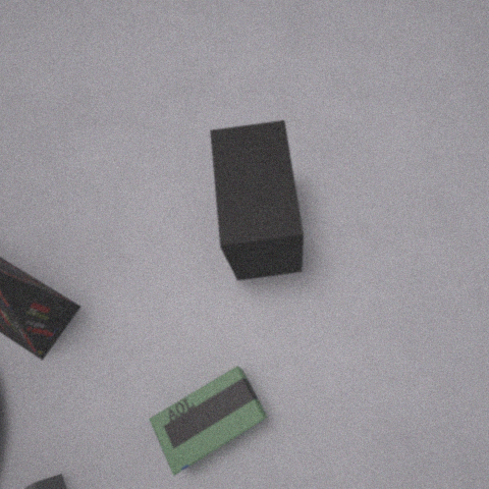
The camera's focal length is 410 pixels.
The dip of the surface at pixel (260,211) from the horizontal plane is 0°.
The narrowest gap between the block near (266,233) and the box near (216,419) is 6 cm.
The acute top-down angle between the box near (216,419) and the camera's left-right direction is 29°.
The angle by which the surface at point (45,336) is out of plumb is 0°.
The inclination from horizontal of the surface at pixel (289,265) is 90°.
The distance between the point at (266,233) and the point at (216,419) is 12 cm.
